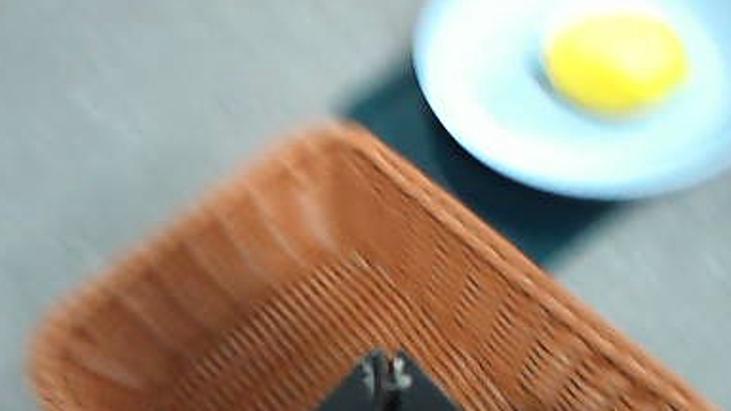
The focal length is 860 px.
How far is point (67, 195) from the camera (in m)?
0.523
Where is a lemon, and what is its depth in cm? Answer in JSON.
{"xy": [617, 63], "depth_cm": 46.0}
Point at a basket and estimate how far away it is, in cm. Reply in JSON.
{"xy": [335, 265], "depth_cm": 45.9}
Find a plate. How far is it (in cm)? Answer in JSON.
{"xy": [714, 113], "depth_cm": 48.2}
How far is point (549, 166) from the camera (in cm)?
47.5
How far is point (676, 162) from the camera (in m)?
0.467
